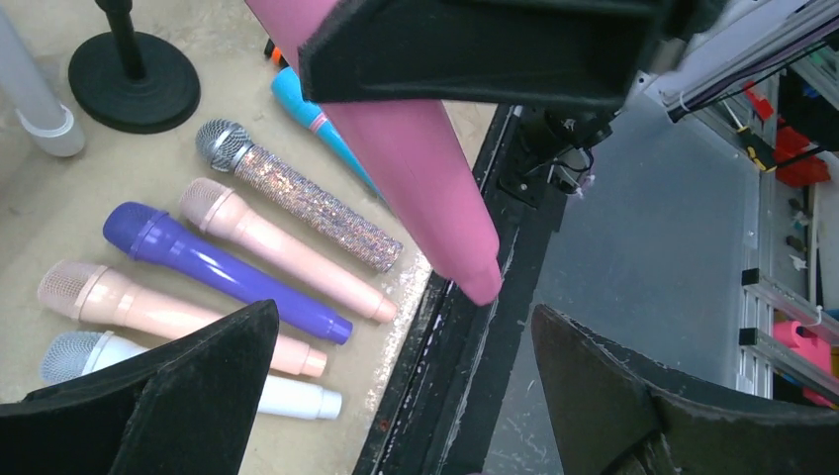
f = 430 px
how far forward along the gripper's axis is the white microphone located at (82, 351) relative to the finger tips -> 7.0 cm
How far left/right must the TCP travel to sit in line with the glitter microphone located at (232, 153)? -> left by 17.8 cm
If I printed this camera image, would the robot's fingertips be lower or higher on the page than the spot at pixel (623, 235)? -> lower
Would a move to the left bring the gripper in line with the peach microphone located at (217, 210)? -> yes
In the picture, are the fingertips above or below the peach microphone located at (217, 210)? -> below
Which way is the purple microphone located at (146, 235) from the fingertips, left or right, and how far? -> left by 22.8 cm
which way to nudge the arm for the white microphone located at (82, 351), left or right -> left
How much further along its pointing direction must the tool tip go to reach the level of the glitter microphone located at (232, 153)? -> 25.3 cm
